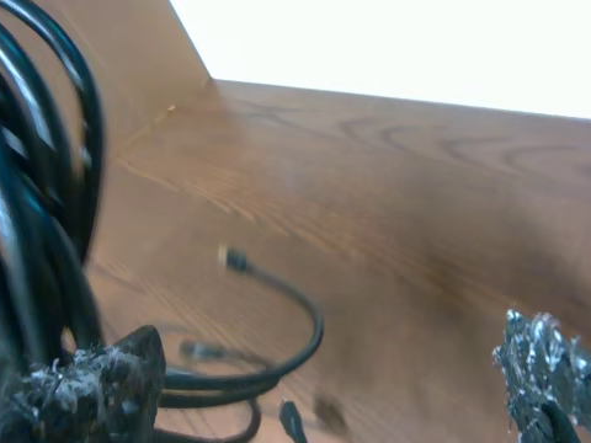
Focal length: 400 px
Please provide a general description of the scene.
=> The view shows a brown surface with visible wood grain and a bright white area beyond its far edge. Dark cables are bundled at the left, and some of their ends lie loose on the surface. Rough, shiny gripper fingertips are visible near the lower left and lower right.
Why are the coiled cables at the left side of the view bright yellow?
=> The coiled cables at the left are not bright yellow; they are dark, appearing black.
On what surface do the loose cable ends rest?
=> The loose cable ends rest on a brown wooden surface.
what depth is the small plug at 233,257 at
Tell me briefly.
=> The range from the camera to the small plug at 233,257 is 60.8 centimeters.
